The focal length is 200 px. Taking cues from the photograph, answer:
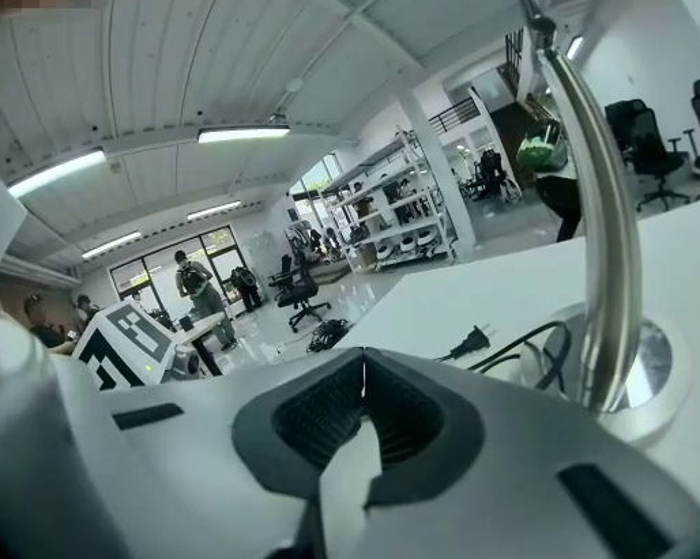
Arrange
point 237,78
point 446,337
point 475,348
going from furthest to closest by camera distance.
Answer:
point 237,78 → point 446,337 → point 475,348

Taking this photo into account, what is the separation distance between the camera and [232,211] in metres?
4.502

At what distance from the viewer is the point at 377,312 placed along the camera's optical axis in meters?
0.442

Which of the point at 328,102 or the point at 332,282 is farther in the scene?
the point at 332,282

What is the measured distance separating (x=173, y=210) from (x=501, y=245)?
555.7cm

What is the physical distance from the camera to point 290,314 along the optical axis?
3.359 meters

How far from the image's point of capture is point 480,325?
249 millimetres

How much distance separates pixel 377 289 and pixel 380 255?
32.20 inches

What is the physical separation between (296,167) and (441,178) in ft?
10.465

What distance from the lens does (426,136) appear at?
7.704 ft

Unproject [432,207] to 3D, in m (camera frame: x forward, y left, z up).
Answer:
(2.434, -1.071, 0.925)

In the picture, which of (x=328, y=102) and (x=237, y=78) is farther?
(x=328, y=102)

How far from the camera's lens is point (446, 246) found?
2.532 metres

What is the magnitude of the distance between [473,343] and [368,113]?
12.079ft

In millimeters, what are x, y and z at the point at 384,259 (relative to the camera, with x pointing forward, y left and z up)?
(3378, -578, 336)

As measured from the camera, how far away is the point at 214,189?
11.390 ft

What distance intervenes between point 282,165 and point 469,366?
4.642 meters

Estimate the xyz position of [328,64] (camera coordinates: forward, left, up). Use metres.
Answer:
(1.615, 0.294, 2.440)

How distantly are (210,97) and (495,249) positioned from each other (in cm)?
369.2

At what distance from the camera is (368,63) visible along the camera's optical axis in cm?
173.2

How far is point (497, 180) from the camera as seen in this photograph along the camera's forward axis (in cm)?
344.0

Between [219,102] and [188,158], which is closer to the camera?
[219,102]

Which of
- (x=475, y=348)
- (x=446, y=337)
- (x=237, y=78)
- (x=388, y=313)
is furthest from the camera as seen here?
(x=237, y=78)
